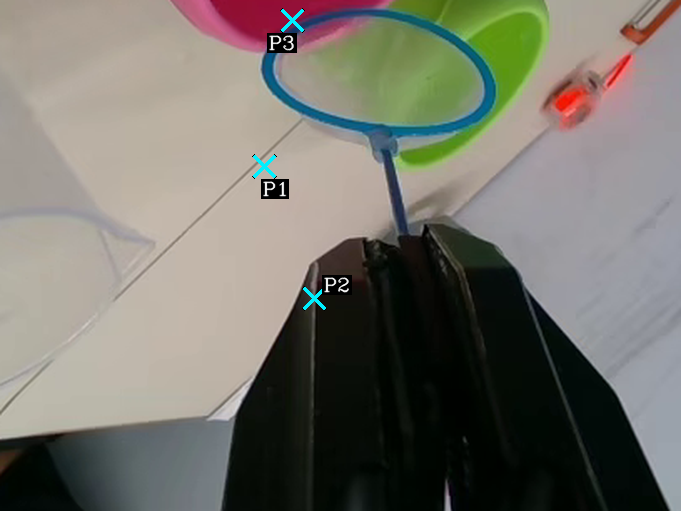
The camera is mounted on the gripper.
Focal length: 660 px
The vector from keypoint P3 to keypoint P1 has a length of 9.2 in.
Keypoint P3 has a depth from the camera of 8.0 in.
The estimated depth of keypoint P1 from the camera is 17.1 in.
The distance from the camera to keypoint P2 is 2.8 in.
